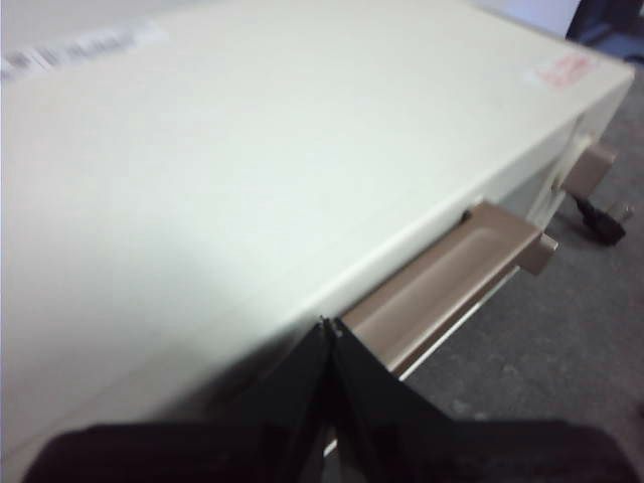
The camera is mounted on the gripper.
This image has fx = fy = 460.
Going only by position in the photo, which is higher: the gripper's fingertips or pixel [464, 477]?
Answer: The gripper's fingertips
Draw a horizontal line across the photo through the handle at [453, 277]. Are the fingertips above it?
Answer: No
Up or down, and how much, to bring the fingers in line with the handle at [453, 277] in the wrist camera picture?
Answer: Up by 0.002 m
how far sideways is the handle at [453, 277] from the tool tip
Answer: Right by 0.043 m
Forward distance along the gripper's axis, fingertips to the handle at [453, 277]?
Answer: 0.043 m
